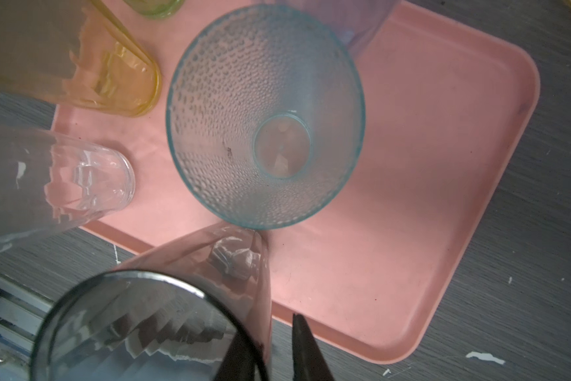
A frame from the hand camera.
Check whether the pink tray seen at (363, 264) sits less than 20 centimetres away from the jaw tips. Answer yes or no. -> yes
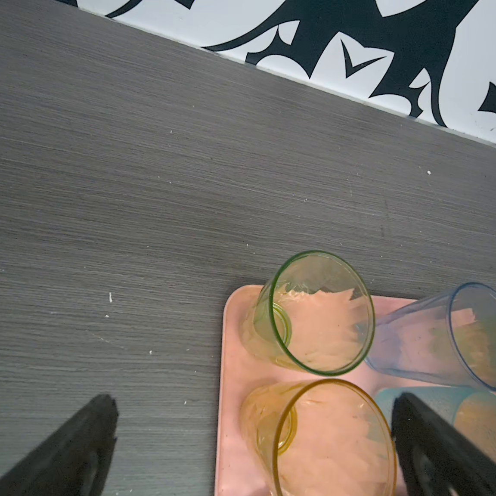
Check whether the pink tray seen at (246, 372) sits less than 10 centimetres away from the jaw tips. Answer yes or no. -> no
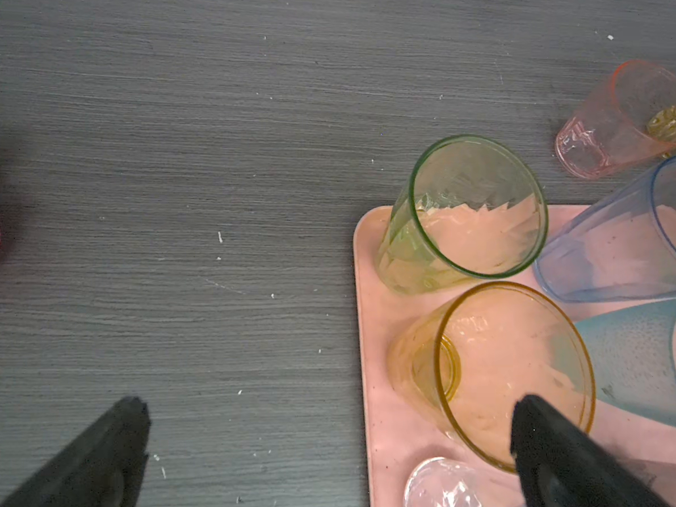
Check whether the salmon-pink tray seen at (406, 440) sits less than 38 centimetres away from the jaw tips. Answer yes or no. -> yes
